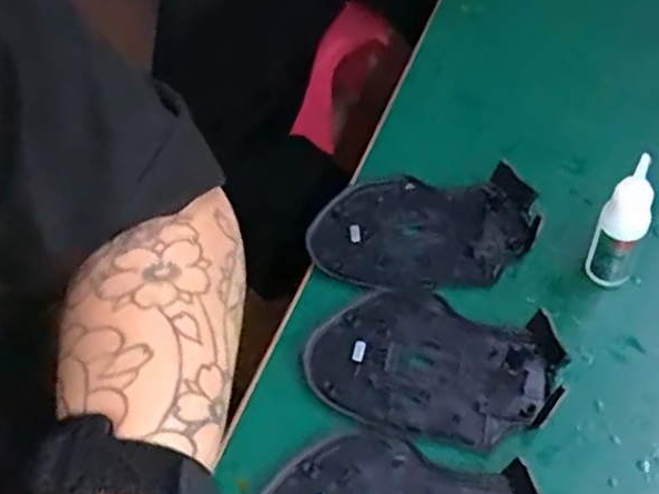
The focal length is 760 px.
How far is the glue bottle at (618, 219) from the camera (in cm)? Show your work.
Edges: (650, 155), (596, 285)
Physical size ≈ 6.5 cm
Apparent size = sqrt((650 - 596)^2 + (285 - 155)^2) = 141 px
Distance = focal length * physical size / apparent size = 760 * 6.5 / 141 = 35.0 cm
